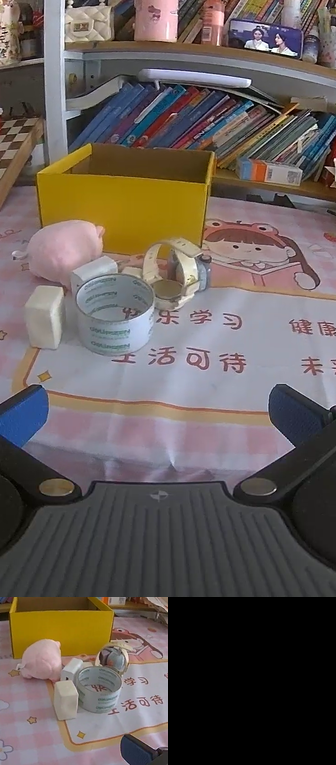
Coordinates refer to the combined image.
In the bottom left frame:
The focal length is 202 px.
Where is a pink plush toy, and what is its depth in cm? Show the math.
Position in the image: (42, 659)
Edge pixels: (22, 656), (61, 662)
Size in the image = √((61 − 22)² + (662 − 656)²) = 39 px
True size ≈ 7.7 cm
Distance = focal length × true size ÷ size in the image = 202 × 7.7 ÷ 39 = 39.9 cm
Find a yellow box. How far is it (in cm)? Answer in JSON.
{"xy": [62, 628], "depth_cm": 44.5}
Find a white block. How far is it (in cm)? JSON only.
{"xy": [66, 700], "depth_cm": 30.9}
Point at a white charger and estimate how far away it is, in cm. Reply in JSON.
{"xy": [72, 669], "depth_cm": 37.6}
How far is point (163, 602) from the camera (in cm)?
66.4
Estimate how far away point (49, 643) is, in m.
0.398
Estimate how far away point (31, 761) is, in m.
0.271
